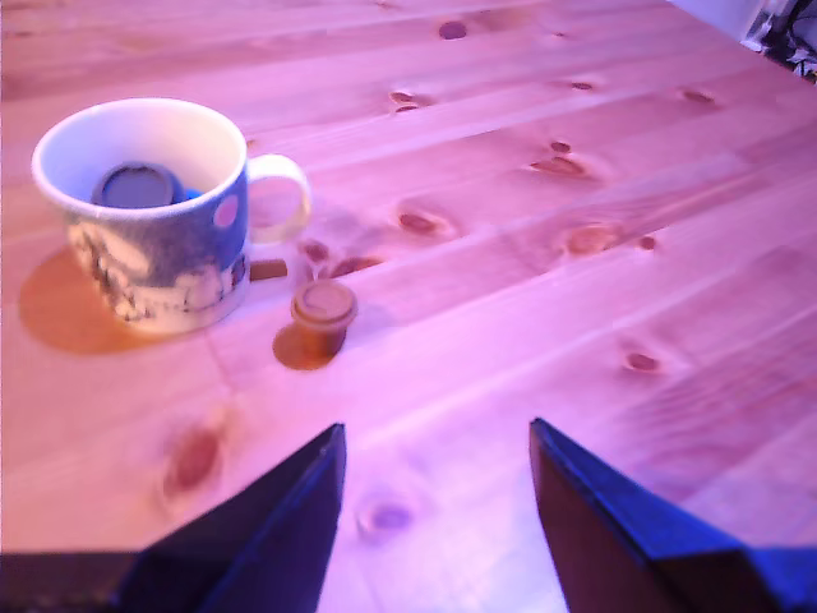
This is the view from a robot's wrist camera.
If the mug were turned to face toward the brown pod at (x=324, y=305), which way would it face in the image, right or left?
Right
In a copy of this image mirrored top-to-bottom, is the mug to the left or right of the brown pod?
Left
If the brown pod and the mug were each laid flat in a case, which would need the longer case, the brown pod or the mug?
The mug
